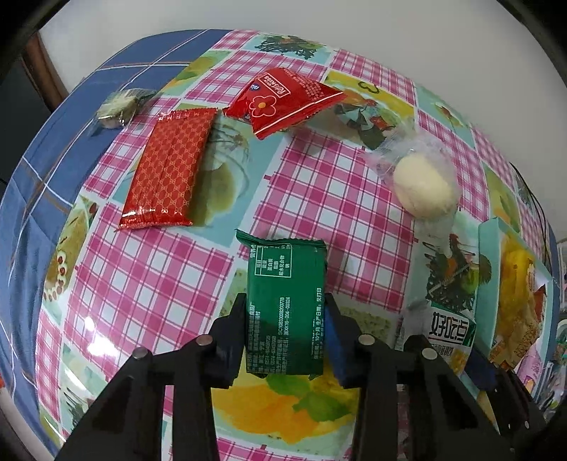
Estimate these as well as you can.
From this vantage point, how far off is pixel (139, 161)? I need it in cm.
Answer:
13.7 cm
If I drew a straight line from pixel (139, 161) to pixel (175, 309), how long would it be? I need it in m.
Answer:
0.118 m
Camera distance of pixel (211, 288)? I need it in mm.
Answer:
127 mm
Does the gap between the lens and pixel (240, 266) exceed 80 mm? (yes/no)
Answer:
Yes
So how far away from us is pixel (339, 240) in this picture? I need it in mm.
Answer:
145 mm
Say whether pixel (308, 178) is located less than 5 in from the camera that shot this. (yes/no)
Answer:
No
